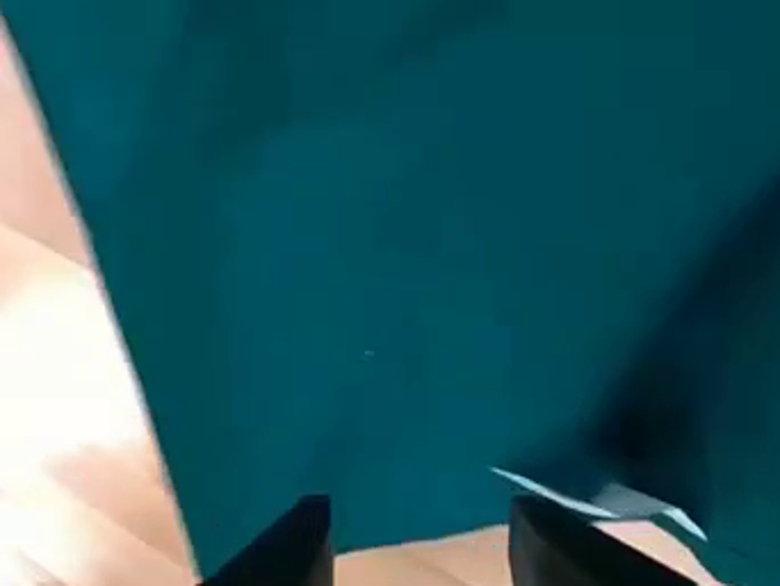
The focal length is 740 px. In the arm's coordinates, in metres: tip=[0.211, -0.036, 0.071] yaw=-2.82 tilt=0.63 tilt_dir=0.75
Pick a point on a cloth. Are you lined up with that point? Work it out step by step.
Cloth: pixel (534, 238)
Going straight down, the gripper lands at: (591, 338)
Offset right in the image ≈ -0.015 m
Offset up in the image ≈ 0.019 m
Image right, in the arm's axes = (cos(yaw), sin(yaw)) = (cos(-2.82), sin(-2.82)) = (-0.949, -0.316)
Image up, in the arm's axes = (-sin(yaw), cos(yaw)) = (0.316, -0.949)
Move = offset right × image right + offset up × image up = -0.015 × (-0.949, -0.316) + 0.019 × (0.316, -0.949) = (0.020, -0.013) m
New position = tip + move = (0.211, -0.036) + (0.020, -0.013) = (0.231, -0.049) m
Distance to move = √(0.020² + (-0.013)²) = 0.024 m
Lined up (within 0.02 m)? 0.024 ≥ 0.02, so no
